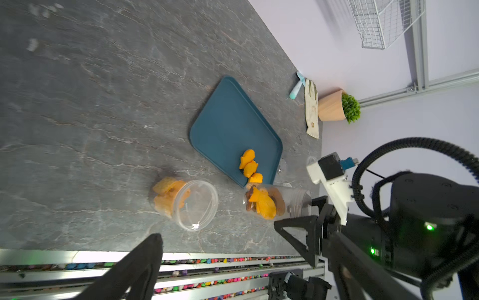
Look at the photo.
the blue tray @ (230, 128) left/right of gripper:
left
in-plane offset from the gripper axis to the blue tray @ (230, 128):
2.8 cm to the left, then 6.8 cm down
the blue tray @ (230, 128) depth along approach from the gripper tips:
35.0 cm
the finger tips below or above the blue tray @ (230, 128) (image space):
below
